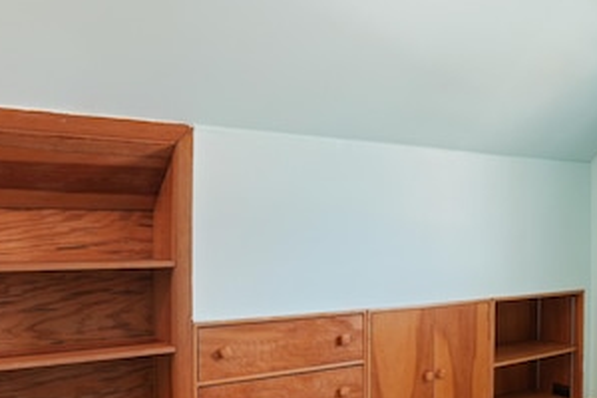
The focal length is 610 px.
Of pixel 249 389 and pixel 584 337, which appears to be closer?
pixel 249 389

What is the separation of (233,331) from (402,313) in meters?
0.84

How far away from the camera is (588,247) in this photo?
11.7 feet

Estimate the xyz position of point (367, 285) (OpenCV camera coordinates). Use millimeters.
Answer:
(328, 405, 2829)

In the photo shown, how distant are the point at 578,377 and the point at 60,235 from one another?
291 centimetres

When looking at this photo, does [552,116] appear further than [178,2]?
Yes

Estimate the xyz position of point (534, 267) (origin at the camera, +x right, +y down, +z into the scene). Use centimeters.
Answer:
(137, 40, 335)

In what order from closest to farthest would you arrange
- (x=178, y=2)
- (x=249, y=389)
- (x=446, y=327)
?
(x=178, y=2), (x=249, y=389), (x=446, y=327)

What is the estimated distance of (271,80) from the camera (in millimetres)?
2425

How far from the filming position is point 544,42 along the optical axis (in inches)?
104

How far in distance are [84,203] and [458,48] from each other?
1.62 meters

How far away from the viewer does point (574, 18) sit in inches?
101

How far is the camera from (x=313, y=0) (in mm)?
2190

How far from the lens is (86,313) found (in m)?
2.54

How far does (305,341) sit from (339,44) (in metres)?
1.24

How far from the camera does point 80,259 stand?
2.51 meters

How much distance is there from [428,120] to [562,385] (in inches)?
77.7

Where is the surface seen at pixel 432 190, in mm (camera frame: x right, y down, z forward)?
(687, -45, 3036)

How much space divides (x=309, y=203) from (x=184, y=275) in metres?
0.62

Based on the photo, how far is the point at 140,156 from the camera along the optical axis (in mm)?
2475

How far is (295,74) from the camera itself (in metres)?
2.43

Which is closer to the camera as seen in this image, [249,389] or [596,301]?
[249,389]

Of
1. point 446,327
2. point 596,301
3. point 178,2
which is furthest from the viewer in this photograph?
point 596,301
